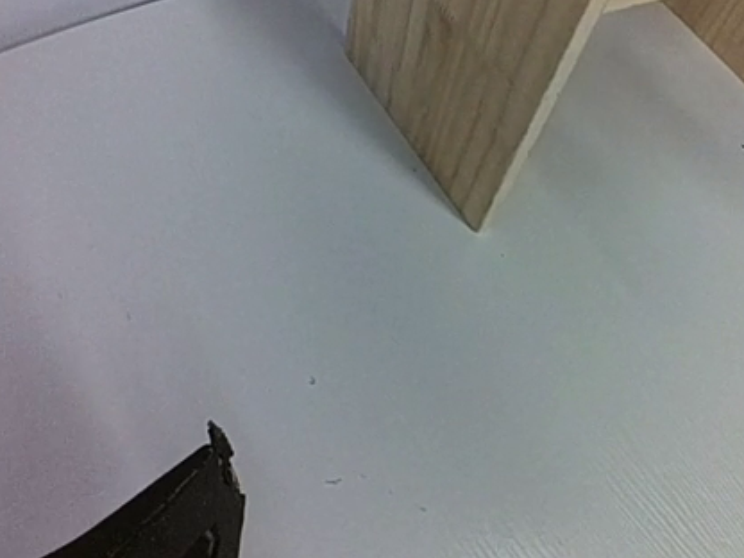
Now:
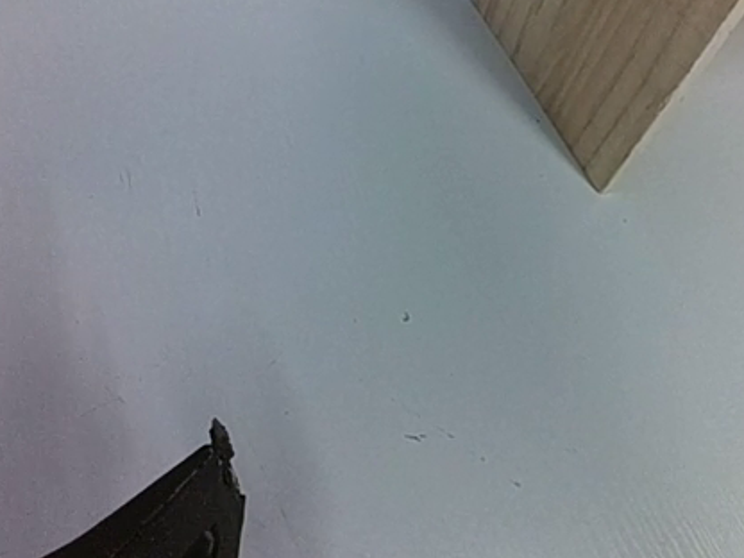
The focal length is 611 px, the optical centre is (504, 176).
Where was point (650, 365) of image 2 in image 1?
[533, 388]
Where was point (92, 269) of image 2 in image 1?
[53, 381]
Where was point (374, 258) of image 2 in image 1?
[279, 332]
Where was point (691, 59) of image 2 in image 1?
[525, 123]
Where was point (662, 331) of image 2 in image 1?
[543, 355]
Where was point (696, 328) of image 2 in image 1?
[576, 346]
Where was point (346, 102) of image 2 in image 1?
[237, 187]
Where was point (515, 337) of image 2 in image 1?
[407, 382]
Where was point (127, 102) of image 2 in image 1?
[52, 223]
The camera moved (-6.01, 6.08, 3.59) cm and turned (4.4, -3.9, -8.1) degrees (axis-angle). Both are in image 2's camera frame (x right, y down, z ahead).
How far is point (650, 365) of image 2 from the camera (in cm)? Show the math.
Match in image 1: (533, 388)
Lens distortion: too large to triangulate
Depth by eye: about 32.8 cm
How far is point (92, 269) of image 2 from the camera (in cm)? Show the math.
Match in image 1: (53, 381)
Lens distortion: too large to triangulate
Depth by eye: about 25.7 cm
